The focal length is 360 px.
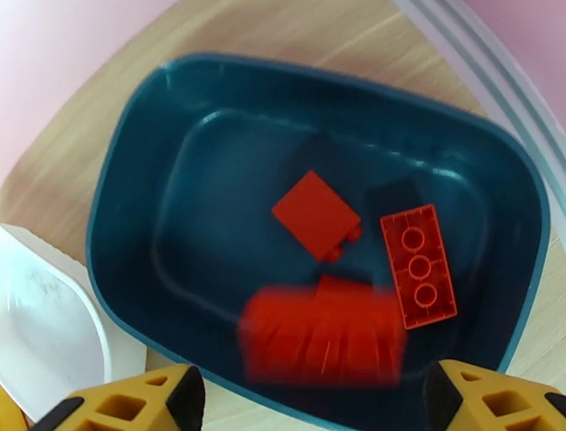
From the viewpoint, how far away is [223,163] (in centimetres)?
24.0

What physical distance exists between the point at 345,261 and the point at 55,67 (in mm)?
306

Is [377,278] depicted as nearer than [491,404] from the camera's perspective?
No

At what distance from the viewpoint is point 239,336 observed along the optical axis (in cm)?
21.8

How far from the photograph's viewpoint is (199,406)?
3.54 inches

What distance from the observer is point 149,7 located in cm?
26.2

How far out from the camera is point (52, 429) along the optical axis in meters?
0.050

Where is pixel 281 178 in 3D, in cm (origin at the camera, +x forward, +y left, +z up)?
(22.9, 0.1, 2.4)

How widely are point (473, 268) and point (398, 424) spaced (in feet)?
0.342

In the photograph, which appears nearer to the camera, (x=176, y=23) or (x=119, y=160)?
(x=119, y=160)

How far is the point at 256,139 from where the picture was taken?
0.235 m

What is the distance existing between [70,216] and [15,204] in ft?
0.380

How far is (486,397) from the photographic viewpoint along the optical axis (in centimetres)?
6.3

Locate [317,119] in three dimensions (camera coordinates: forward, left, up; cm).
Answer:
(21.3, -2.1, 5.9)

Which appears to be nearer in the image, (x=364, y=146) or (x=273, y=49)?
(x=364, y=146)

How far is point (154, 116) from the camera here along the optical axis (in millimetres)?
209

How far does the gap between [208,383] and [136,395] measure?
0.183m
